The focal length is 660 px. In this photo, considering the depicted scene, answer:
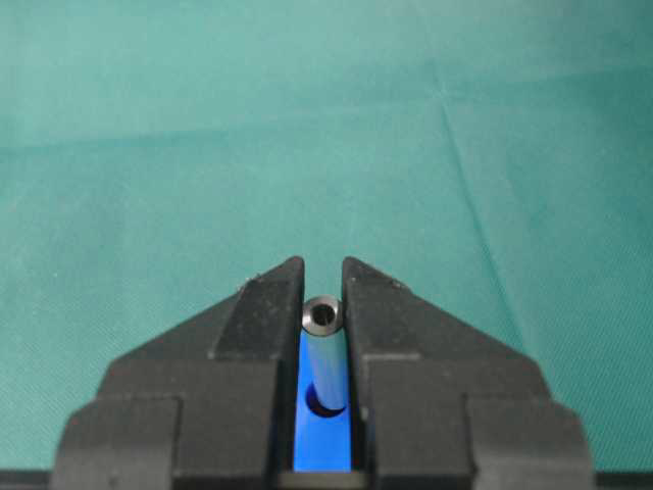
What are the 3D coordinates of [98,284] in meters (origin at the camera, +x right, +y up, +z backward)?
(-0.095, -0.013, -0.281)

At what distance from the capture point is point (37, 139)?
12.86 inches

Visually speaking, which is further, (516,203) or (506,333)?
(516,203)

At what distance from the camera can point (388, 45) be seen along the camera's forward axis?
0.361m

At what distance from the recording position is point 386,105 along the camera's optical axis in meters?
0.336

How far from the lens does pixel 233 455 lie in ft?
0.261

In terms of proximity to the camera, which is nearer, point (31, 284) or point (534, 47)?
point (31, 284)

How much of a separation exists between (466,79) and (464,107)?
0.021 m

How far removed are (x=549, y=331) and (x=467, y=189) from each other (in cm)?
7.7

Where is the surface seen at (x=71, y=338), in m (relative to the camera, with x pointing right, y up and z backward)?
(-0.101, -0.034, -0.268)

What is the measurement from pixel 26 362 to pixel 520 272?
20.5 centimetres

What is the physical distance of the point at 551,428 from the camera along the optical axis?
79 mm

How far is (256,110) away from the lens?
0.335m

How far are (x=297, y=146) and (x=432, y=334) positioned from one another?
0.228 m

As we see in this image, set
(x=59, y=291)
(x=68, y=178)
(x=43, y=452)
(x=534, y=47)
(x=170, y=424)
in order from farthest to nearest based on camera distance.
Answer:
1. (x=534, y=47)
2. (x=68, y=178)
3. (x=59, y=291)
4. (x=43, y=452)
5. (x=170, y=424)

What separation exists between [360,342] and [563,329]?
0.180m

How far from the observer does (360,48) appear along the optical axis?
0.359 meters

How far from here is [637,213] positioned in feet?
0.973

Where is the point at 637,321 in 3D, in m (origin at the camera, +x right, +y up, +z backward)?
(0.127, -0.027, -0.268)

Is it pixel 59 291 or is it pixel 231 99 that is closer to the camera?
pixel 59 291

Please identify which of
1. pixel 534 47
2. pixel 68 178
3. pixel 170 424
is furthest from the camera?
pixel 534 47

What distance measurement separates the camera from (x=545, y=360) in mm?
259

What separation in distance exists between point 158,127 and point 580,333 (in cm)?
21.7
